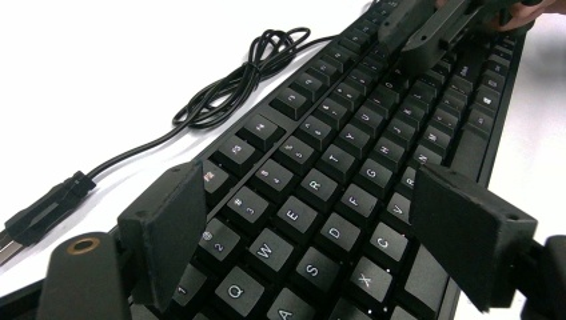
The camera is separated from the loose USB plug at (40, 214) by 121 mm.
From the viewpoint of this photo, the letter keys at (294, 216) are 124 mm away.
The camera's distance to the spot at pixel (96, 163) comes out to 150 mm.
